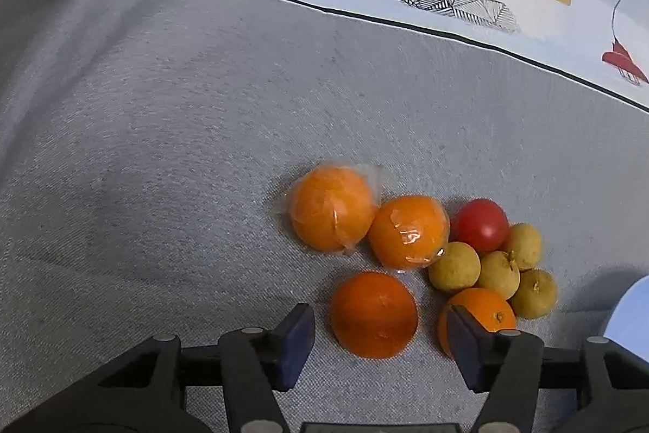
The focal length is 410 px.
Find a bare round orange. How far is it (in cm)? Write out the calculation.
Pixel: (373, 313)
Edge pixels: (329, 315), (418, 315)
Size in the image = 418 - 329 = 89 px
Actual size: about 3.8 cm
Distance from the camera = focal length * actual size / size in the image = 410 * 3.8 / 89 = 17.5 cm
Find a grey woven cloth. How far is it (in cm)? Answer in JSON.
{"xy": [150, 179], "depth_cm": 17.6}
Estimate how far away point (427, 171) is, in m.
0.233
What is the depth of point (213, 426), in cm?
14.5
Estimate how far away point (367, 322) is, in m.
0.162
